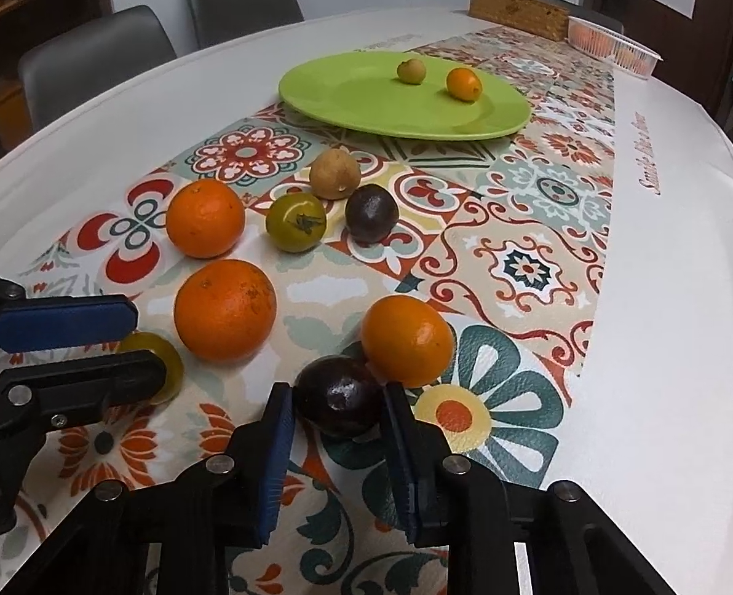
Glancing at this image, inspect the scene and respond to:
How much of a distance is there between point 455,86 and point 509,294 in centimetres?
22.6

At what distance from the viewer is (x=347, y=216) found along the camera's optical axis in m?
0.18

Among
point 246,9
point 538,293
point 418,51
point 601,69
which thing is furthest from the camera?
point 246,9

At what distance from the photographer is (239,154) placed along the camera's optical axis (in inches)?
9.64

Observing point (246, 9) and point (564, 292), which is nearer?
point (564, 292)

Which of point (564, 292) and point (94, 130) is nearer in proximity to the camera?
point (564, 292)

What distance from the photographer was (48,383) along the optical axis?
73mm

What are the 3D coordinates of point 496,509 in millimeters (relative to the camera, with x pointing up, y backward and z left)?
(-42, -63, -26)

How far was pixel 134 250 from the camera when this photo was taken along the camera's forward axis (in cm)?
18.1

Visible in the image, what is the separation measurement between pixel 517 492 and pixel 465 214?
164 mm

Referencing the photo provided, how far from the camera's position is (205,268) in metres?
0.13

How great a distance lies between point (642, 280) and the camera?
18.4 cm

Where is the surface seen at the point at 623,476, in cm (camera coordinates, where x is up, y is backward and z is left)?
(-7.2, -11.6, -10.6)

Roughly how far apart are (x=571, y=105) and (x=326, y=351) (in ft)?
1.37

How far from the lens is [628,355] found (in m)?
0.15

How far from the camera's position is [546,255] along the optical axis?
19.1 cm

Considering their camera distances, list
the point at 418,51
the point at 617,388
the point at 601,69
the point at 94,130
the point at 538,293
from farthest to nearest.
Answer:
the point at 601,69 > the point at 418,51 > the point at 94,130 > the point at 538,293 > the point at 617,388

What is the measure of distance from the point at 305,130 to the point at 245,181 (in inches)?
3.14

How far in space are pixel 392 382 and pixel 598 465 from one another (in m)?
0.09

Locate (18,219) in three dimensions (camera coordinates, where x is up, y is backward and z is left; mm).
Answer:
(63, -204, 280)

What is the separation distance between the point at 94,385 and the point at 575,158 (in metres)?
0.34

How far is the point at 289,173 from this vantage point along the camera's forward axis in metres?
0.23

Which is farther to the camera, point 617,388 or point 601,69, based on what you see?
point 601,69
